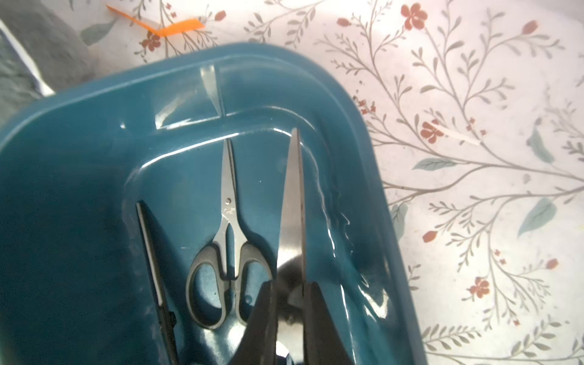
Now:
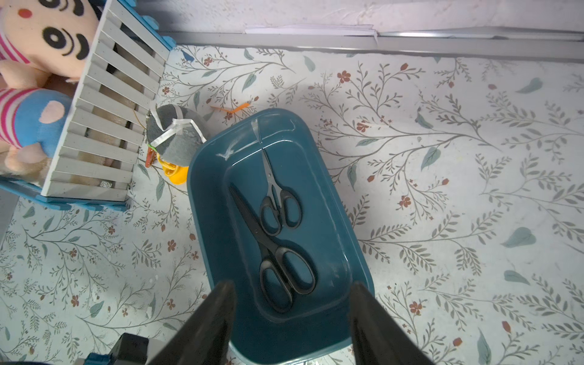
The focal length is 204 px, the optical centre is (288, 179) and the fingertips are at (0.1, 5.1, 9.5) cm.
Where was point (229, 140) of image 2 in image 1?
[149, 99]
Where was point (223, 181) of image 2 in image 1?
[128, 190]
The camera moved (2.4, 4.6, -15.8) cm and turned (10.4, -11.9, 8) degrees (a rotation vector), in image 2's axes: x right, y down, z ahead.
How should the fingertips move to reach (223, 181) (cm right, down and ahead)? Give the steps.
Match in image 1: (128, 190)
Lens distortion: small
Corrected for the turn = (128, 190) rotated by (-10.4, 11.9, -8) degrees = (189, 242)
Parallax in y = 242 - 181 = 61 px
Pixels from centre = 242 - 179 = 63 px
Depth = (focal length * move down - pixels from centre * move ahead) / parallax = (204 * 4.6 - 63 * (-15.8)) / 61 = (938.4 - (-995.4)) / 61 = 1933.8 / 61 = 31.7 cm
Right of the camera = (x - centre x) * depth / focal length = (223 - 288) * 31.7 / 204 = -10.1 cm
Down from the camera = (y - centre y) * depth / focal length = (181 - 179) * 31.7 / 204 = 0.3 cm
From the fingertips = (right, down, depth) - fingertips = (-10.1, 0.3, 31.7) - (0.1, 5.1, 9.5) = (-10.2, -4.8, 22.2) cm
Is that point where the fingertips would close? no
